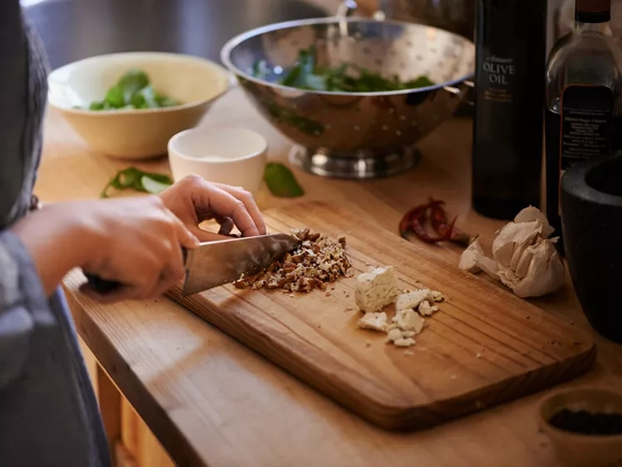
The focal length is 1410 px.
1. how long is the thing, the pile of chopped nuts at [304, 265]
That's around 0.4 feet.
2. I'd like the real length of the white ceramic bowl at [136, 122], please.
close to 0.8 feet
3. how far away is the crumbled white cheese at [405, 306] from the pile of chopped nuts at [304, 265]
About 0.4 feet, straight-line.
